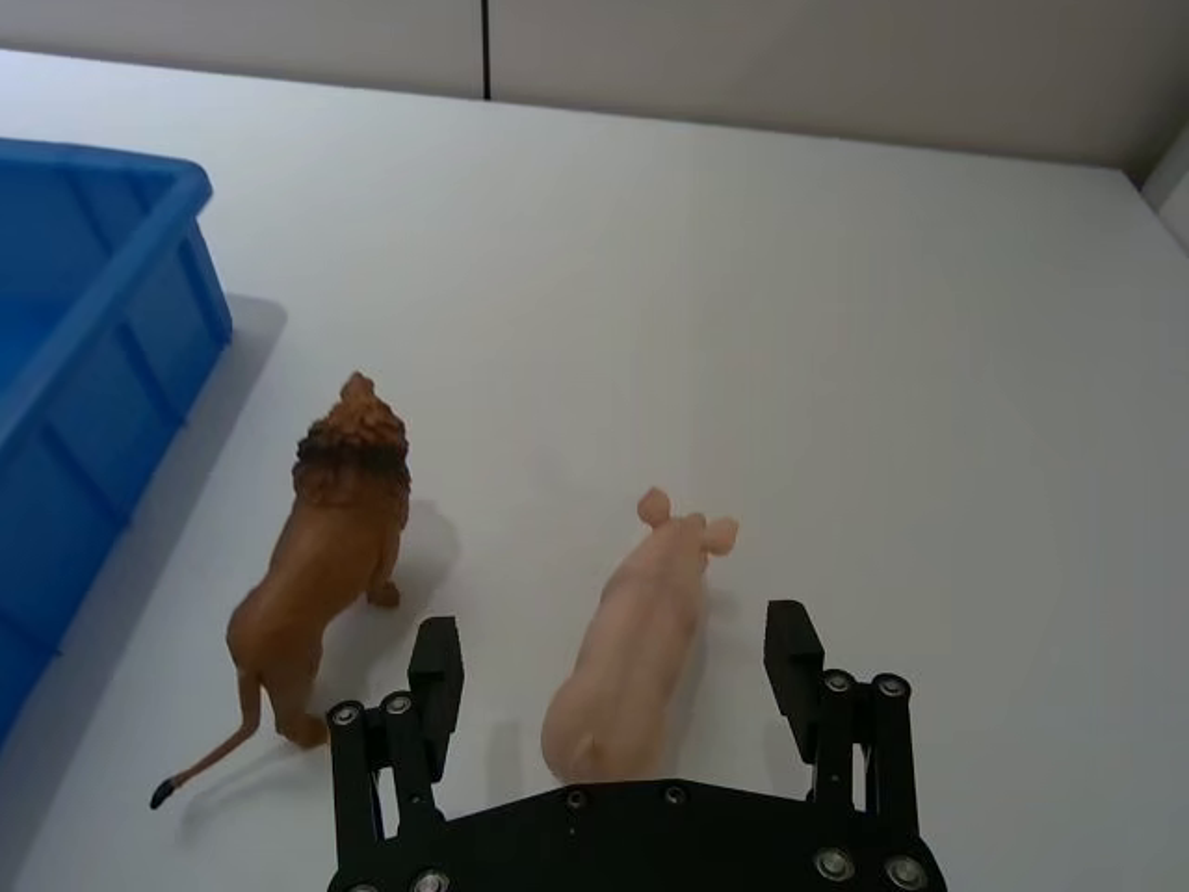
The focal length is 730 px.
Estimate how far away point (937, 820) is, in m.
0.210
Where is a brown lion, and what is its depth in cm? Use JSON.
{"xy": [337, 549], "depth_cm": 20.0}
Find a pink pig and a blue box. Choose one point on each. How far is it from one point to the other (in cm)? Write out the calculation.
Pink pig: at (604, 729), depth ≈ 18.6 cm
Blue box: at (114, 305), depth ≈ 22.5 cm
Offset in the image plane ≈ 19.1 cm
Depth offset = 22.5 − 18.6 = 3.9 cm
Straight-line distance = √(offset in the image plane² + depth offset²) = √(19.1² + 3.9²) = 19.5 cm
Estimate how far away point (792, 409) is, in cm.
31.2
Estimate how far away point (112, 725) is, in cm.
21.1
